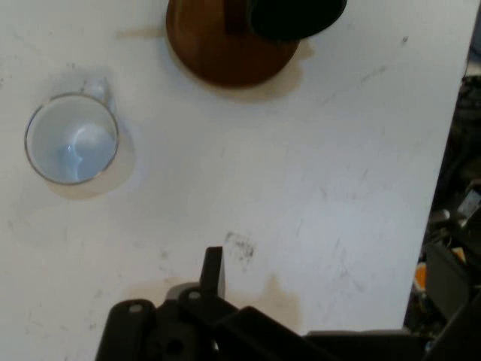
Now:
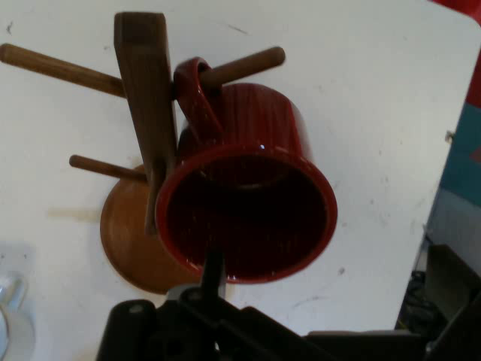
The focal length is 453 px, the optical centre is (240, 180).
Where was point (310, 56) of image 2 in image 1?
out of view
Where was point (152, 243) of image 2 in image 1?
[218, 43]
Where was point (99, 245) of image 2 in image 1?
[169, 57]
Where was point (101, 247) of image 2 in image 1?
[171, 58]
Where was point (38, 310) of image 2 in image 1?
[131, 120]
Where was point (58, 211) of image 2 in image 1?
[125, 32]
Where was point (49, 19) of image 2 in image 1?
out of view
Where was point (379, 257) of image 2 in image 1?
[439, 21]
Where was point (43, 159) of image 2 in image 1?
out of view
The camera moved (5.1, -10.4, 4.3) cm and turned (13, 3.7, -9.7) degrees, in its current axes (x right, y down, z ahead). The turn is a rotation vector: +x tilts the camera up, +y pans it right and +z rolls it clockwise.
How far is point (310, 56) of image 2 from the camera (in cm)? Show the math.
In image 1: out of view, so can't triangulate
Depth ≈ 58.6 cm
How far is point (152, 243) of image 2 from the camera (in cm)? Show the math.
In image 1: (218, 43)
Lens distortion: small
Corrected for the turn = (218, 43) rotated by (-13, -3.7, 9.7) degrees = (204, 145)
Shift in y = 145 - 243 = -98 px
Pixels from centre = 145 - 180 = -35 px
Depth = (focal length × move down - pixels from centre × move ahead) / shift = (453 × (-10.4) - (-35) × 4.3) / (-98) = (-4711.2 - (-150.5)) / (-98) = -4560.7 / (-98) = 46.5 cm
